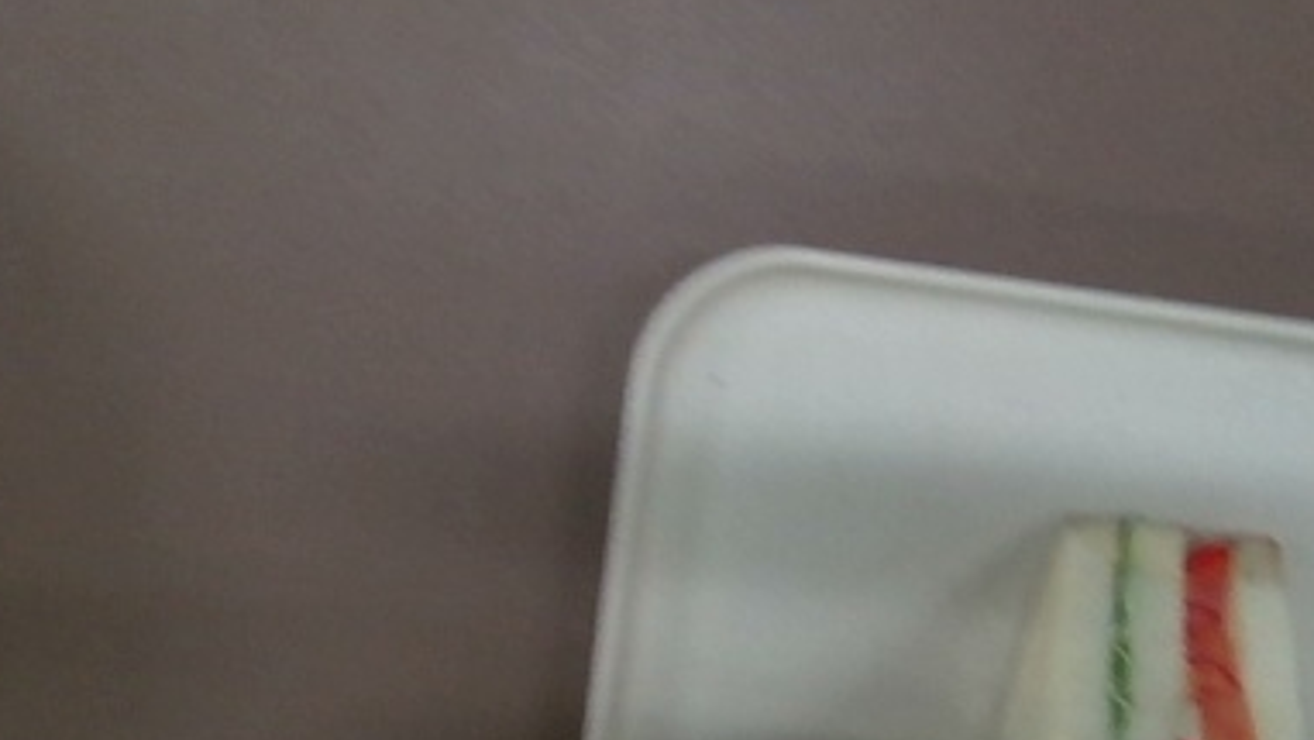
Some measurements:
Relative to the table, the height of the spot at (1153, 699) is 3.9 centimeters.
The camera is 30.3 centimeters above the table.
